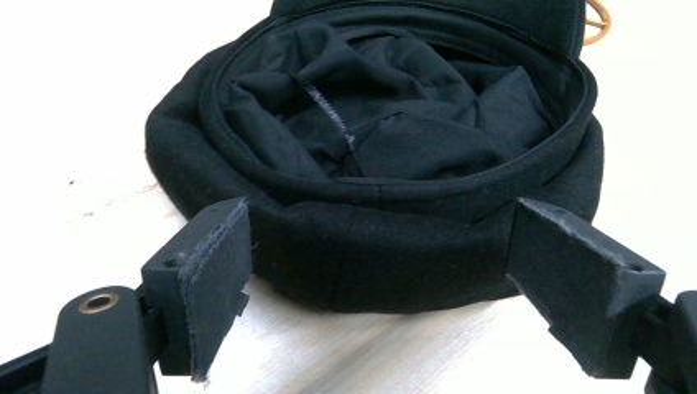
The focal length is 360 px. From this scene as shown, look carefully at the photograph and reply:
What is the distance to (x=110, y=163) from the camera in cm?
19.7

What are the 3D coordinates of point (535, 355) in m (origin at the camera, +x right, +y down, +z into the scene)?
(0.080, 0.068, 0.152)

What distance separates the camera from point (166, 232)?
0.174 meters

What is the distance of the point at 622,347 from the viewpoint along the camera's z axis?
6.7 cm

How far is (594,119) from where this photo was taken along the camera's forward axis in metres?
0.177

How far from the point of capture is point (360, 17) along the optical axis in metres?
0.234

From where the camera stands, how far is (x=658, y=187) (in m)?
0.219

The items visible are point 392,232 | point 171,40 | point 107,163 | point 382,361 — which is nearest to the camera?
point 392,232

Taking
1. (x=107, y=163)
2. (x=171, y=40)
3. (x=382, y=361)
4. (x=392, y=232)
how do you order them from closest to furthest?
(x=392, y=232)
(x=382, y=361)
(x=107, y=163)
(x=171, y=40)

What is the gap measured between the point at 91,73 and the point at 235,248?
0.781 ft

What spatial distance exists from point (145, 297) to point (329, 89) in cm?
15.2

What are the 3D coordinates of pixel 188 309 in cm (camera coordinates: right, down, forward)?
(-2.9, 2.1, 6.5)

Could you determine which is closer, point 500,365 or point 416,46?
point 500,365

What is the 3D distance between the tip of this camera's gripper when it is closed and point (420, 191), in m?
0.022

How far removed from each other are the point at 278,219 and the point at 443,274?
0.204 ft

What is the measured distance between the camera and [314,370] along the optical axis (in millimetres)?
143

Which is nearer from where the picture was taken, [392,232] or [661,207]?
[392,232]

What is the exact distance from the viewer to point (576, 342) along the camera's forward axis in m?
0.074

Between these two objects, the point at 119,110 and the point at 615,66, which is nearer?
the point at 119,110

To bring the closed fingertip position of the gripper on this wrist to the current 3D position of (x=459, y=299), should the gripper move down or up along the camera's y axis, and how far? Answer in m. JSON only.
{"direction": "down", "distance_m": 0.033}

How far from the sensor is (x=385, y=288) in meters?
0.132

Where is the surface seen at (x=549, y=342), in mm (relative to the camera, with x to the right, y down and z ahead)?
(89, 64, 156)

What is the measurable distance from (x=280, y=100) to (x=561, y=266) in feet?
0.482

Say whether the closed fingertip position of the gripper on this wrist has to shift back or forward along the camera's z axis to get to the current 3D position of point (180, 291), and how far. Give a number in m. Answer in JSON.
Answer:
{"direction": "back", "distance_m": 0.050}

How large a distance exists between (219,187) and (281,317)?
0.206 ft

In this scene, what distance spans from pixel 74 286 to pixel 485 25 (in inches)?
10.39

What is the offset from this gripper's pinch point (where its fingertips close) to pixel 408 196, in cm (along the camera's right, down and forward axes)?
(1.1, -0.8, 1.2)
